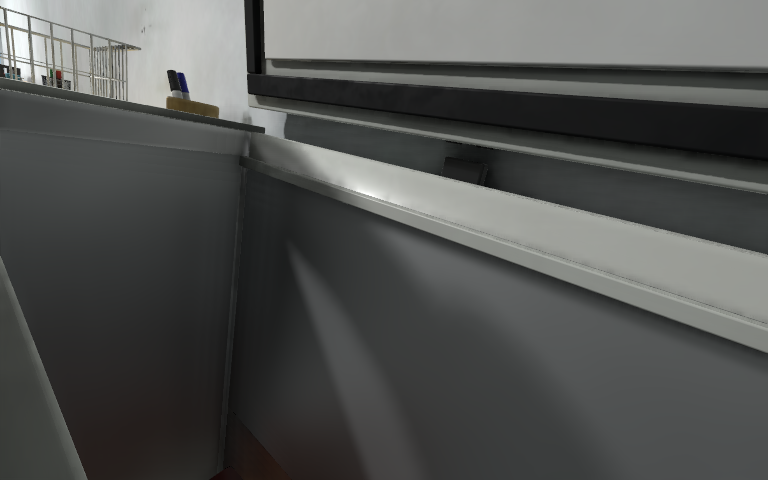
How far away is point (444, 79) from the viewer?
33.2 cm

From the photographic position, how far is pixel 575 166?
0.323m

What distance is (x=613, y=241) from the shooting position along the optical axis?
24.4 cm

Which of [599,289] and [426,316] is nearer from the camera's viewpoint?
[599,289]

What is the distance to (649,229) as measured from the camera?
23.9 centimetres

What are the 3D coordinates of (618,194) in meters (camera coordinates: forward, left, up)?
(0.305, -0.215, 0.042)

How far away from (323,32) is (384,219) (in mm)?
244

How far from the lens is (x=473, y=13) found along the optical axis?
29.2cm

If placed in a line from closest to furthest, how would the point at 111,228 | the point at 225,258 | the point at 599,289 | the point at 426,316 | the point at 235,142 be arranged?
the point at 599,289 < the point at 426,316 < the point at 111,228 < the point at 235,142 < the point at 225,258

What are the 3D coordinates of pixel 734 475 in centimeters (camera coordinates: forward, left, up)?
(21.7, -22.9, -15.4)

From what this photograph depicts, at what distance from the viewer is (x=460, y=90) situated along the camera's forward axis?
31.3 centimetres

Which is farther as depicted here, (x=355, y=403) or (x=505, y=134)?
(x=355, y=403)

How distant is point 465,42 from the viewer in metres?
0.302

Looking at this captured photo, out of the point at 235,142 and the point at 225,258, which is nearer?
the point at 235,142

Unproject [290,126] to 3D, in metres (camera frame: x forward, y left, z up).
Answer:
(0.575, 0.162, 0.197)

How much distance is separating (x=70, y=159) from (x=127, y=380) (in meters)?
0.323

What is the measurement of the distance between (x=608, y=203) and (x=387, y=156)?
10.43 inches

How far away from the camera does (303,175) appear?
1.431 ft

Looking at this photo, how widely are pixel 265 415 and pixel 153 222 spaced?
360mm

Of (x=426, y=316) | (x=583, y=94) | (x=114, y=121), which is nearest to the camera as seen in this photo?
(x=583, y=94)

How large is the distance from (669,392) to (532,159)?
22.7 centimetres

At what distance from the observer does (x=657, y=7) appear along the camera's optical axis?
0.220m

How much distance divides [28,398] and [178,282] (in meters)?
0.508
